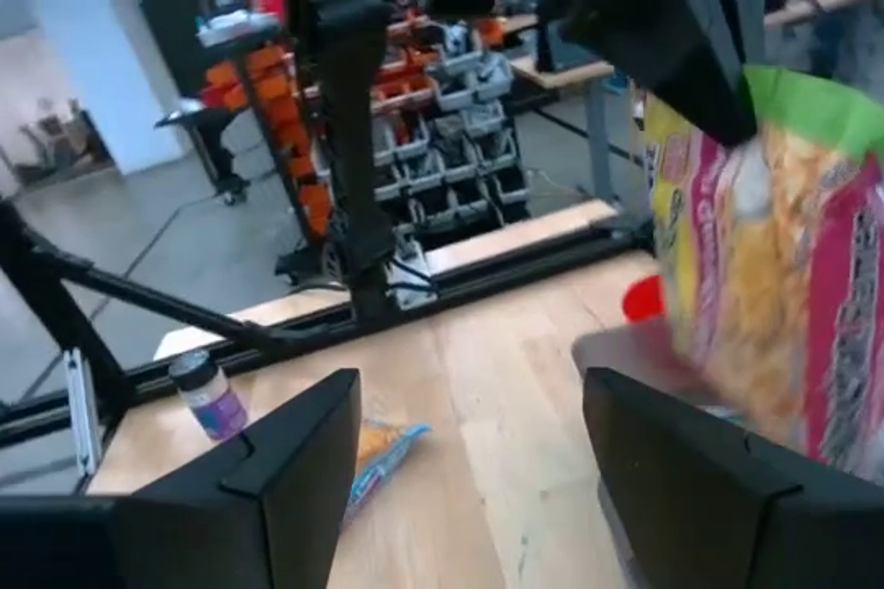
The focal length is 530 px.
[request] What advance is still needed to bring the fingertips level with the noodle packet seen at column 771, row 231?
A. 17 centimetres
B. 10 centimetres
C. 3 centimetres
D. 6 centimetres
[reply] D
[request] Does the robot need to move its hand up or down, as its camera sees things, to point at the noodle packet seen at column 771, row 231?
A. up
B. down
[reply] A
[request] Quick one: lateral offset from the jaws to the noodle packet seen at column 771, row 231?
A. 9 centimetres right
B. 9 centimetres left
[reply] A
